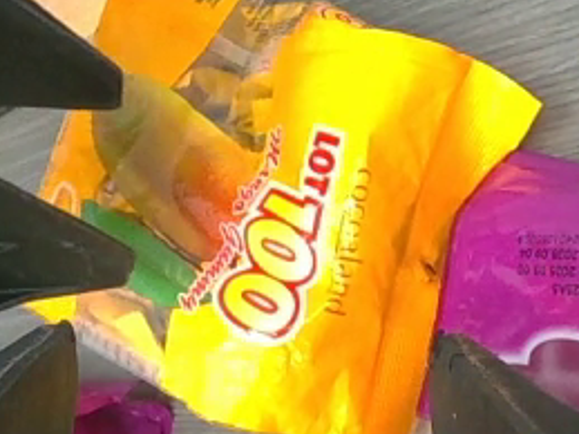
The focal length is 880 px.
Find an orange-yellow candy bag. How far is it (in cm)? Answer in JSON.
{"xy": [291, 153], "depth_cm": 26.3}
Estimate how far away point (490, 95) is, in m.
0.257
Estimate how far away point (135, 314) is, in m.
0.284
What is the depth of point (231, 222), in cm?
27.4
